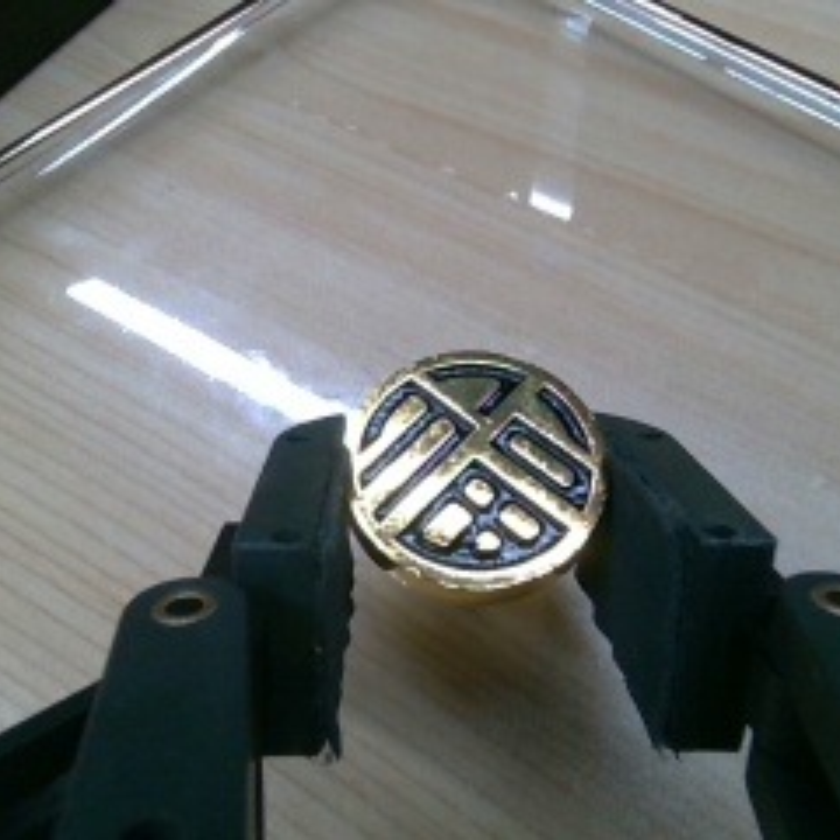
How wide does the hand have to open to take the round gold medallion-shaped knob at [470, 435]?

1.1 inches.

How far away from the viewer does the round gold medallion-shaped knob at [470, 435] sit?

3.3 inches.

